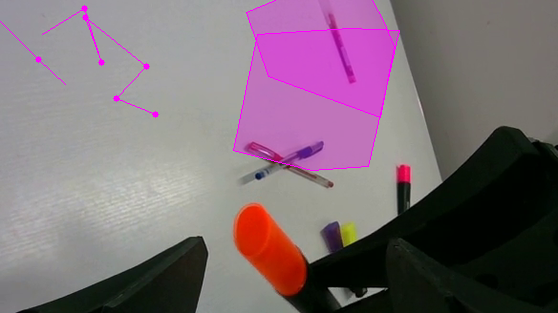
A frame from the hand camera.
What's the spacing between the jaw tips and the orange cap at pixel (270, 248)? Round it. ~2 centimeters
